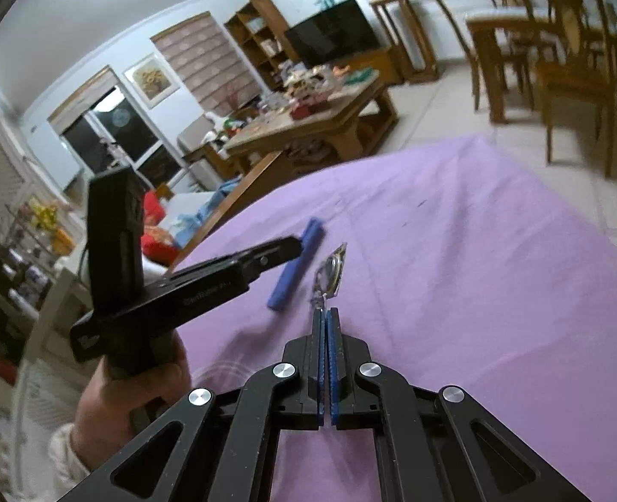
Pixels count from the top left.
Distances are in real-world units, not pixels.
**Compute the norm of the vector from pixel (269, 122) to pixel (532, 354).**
2316 mm

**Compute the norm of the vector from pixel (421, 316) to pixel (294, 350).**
107 mm

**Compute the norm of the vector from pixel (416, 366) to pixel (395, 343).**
22 mm

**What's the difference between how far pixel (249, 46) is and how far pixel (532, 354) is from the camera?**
3124 mm

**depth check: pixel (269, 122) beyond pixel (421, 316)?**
Yes

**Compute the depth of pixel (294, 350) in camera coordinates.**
100 mm

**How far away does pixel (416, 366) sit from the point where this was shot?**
147 mm

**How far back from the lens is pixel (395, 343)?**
164 mm

